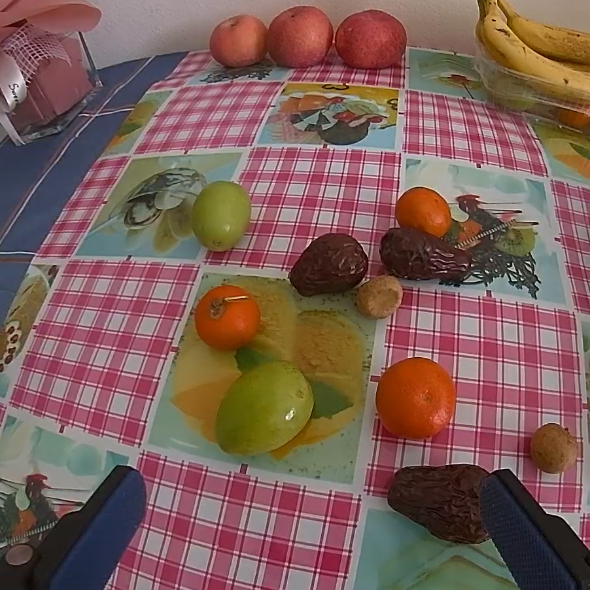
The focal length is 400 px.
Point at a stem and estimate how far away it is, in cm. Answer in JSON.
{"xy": [233, 299], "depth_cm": 20.1}
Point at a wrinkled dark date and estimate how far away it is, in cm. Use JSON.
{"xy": [436, 499], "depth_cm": 15.8}
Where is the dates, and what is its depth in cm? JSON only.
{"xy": [329, 265], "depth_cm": 21.1}
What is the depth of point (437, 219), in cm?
22.5
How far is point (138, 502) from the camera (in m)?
0.096
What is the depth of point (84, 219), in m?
0.291
